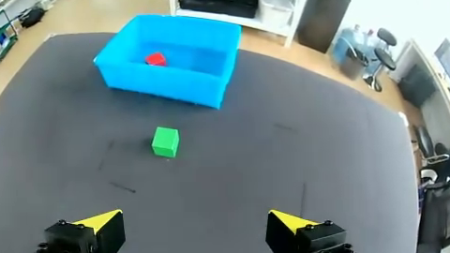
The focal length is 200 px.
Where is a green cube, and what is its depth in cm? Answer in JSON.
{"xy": [166, 141], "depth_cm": 26.4}
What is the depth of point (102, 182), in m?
0.265
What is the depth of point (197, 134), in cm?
30.3
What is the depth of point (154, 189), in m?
0.263
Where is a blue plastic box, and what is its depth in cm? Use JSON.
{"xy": [199, 48], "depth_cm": 38.9}
